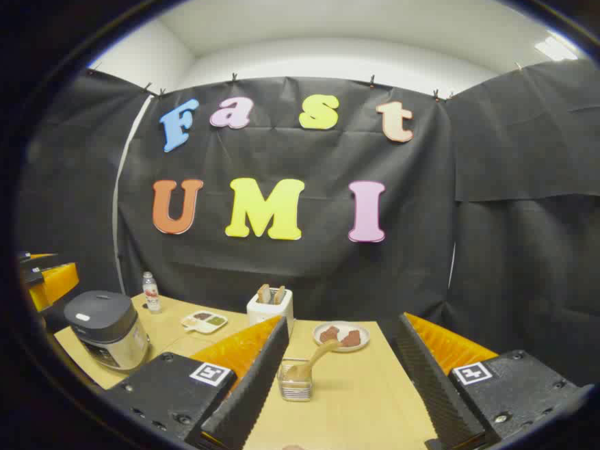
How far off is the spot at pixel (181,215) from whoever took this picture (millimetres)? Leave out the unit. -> 985
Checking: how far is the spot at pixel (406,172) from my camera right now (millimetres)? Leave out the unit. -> 914
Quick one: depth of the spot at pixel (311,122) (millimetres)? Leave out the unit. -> 1014
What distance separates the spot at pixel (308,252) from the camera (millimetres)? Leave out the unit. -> 947
